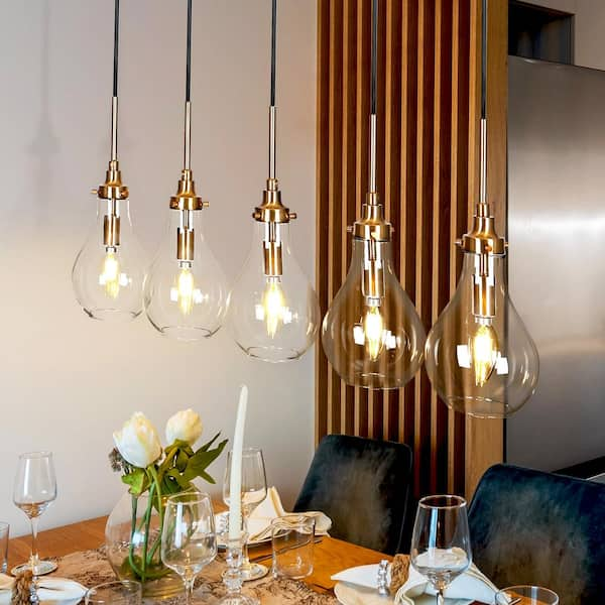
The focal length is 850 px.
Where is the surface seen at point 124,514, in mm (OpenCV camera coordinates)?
(-349, 416, 1668)

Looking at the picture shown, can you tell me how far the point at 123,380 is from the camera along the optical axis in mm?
2654

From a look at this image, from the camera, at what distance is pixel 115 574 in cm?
175

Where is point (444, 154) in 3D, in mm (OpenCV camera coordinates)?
(448, -467, 2693)

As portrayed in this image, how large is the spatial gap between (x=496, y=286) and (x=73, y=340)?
5.11 feet

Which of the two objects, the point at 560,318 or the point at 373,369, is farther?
the point at 560,318

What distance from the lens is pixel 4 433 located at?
2395mm

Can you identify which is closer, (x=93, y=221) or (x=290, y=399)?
(x=93, y=221)

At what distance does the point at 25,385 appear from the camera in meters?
2.43

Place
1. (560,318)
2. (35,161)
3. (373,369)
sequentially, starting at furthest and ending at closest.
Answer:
(560,318) → (35,161) → (373,369)

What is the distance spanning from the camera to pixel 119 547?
1668 mm

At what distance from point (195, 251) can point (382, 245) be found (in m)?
0.48

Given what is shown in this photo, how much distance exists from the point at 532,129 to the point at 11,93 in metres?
1.61

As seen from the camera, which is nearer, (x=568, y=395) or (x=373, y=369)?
(x=373, y=369)

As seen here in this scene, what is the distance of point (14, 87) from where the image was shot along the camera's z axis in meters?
2.38

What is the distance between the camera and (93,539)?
7.37ft

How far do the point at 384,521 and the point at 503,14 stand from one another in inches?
61.9

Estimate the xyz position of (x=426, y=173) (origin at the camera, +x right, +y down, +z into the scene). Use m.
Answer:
(0.40, -0.42, 2.76)

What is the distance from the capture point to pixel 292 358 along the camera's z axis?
161 centimetres

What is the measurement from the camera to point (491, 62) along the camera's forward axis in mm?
2572

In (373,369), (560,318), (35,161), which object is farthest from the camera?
(560,318)

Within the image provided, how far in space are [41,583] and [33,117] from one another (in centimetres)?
131

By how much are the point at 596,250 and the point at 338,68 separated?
3.70 feet
